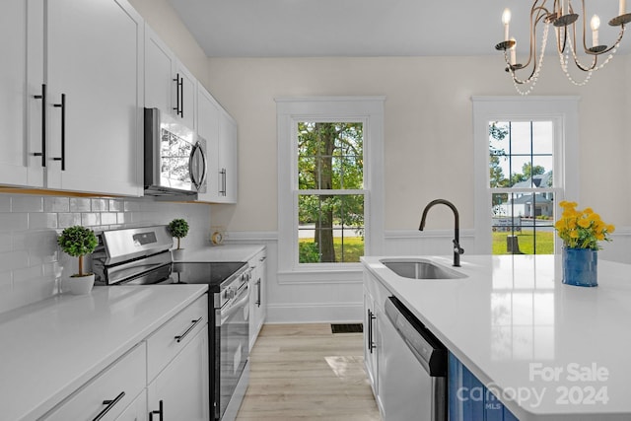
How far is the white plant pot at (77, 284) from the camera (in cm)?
158.9
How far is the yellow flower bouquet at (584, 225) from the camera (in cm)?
150.1
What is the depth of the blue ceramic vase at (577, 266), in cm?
152.7
